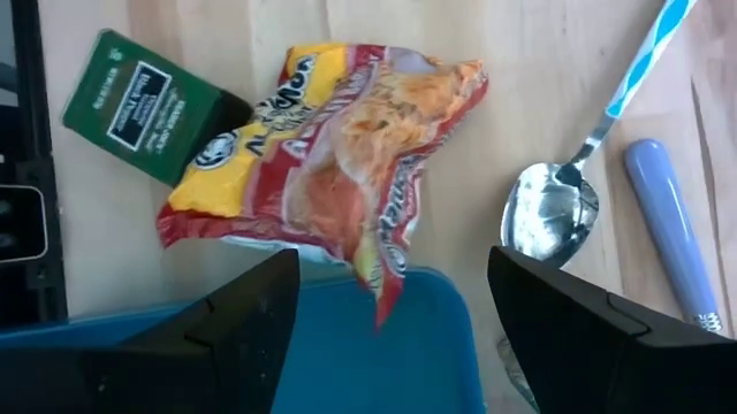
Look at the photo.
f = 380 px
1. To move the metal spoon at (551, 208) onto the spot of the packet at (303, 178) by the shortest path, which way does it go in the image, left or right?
left
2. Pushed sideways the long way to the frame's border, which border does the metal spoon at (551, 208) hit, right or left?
left
